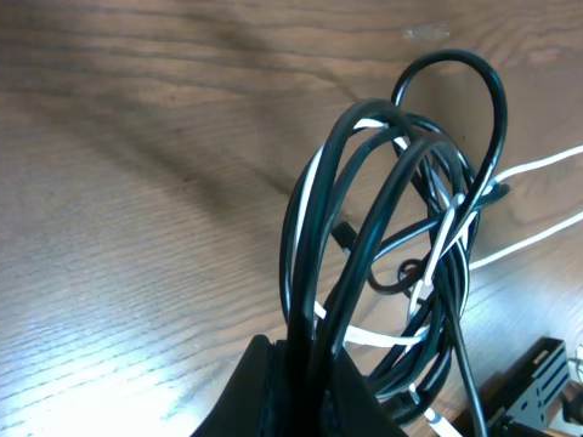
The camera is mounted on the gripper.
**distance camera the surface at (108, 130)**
Roughly 9.6 inches

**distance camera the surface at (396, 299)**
Roughly 15.1 inches

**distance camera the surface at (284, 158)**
Roughly 12.4 inches

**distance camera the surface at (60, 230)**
Roughly 8.9 inches

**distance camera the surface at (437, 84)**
Roughly 17.0 inches

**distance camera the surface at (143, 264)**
Roughly 9.9 inches

